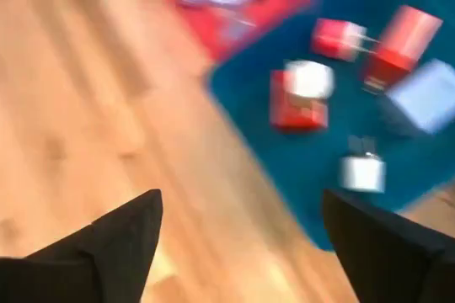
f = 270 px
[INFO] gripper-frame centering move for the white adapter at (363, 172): right: 12.1 cm, down: 5.0 cm
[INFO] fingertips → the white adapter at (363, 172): 18.8 cm
